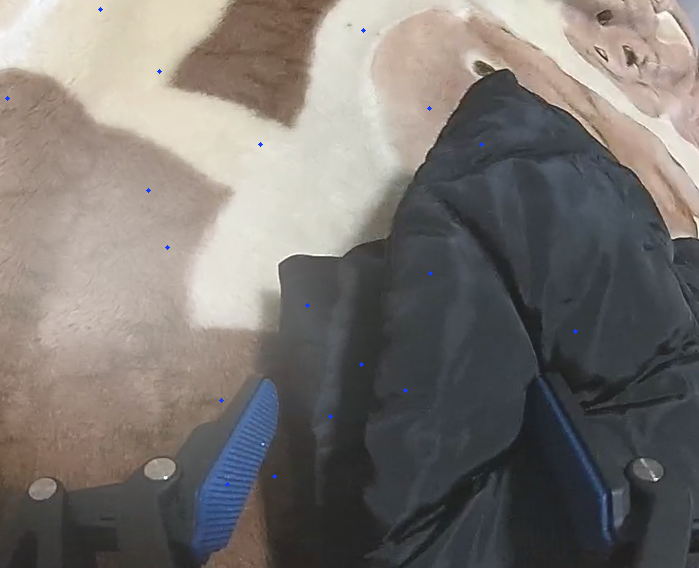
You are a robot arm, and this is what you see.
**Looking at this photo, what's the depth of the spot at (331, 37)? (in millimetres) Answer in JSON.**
{"answer_mm": 239}

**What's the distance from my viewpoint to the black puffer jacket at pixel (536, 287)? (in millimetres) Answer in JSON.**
{"answer_mm": 108}

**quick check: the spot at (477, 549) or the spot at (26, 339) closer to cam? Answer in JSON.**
{"answer": "spot at (477, 549)"}

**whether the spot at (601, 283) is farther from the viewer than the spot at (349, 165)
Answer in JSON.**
{"answer": false}

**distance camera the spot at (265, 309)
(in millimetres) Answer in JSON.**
{"answer_mm": 168}

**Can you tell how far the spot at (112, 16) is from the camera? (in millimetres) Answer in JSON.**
{"answer_mm": 170}

